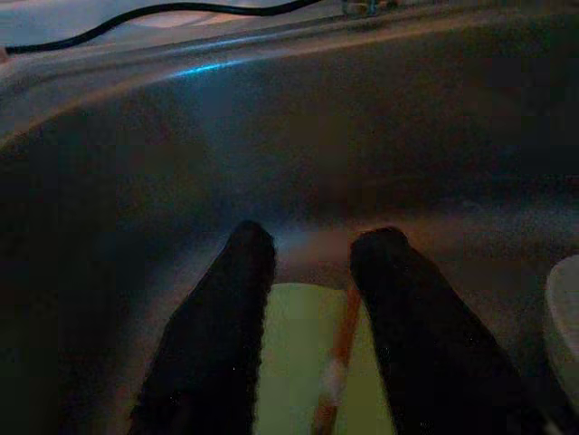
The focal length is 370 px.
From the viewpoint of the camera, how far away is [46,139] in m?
0.215

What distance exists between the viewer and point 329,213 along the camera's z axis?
30.4 cm

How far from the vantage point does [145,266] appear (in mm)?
283

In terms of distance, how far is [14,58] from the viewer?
29.1 centimetres

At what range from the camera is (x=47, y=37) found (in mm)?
298

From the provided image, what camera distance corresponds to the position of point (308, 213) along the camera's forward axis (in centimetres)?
30.3

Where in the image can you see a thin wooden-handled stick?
[336, 358]

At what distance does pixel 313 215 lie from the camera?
0.997 ft

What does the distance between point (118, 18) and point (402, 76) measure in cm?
23.0

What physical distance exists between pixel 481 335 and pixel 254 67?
0.217 m

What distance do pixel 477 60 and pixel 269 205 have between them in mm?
178

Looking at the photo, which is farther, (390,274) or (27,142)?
(27,142)

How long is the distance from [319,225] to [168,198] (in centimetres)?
12.3

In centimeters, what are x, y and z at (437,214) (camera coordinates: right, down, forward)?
(12.6, 0.1, 30.1)

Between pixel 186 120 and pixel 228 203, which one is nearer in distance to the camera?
pixel 186 120

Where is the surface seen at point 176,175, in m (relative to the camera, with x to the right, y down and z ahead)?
(-0.080, -0.027, 0.267)

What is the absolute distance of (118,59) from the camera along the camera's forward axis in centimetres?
24.9

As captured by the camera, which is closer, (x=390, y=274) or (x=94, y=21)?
(x=390, y=274)
